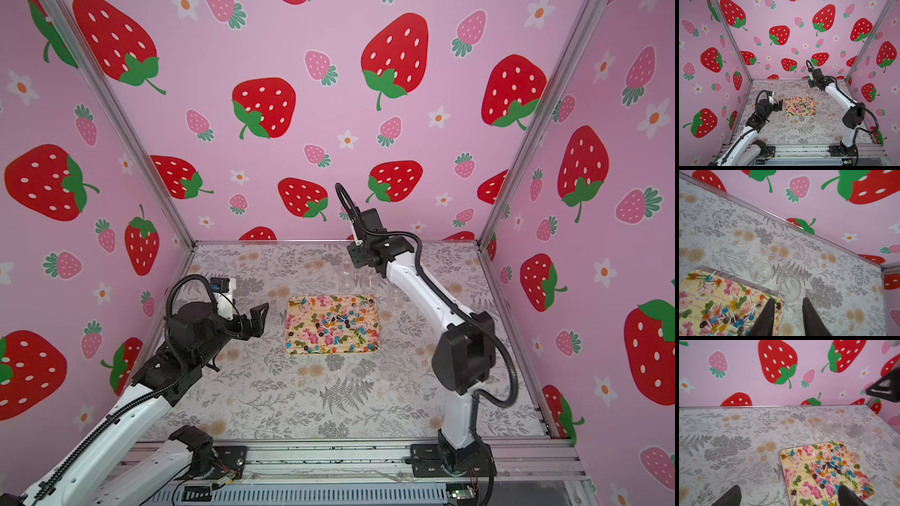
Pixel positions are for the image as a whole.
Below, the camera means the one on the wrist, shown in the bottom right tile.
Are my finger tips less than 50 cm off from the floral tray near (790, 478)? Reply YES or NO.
YES.

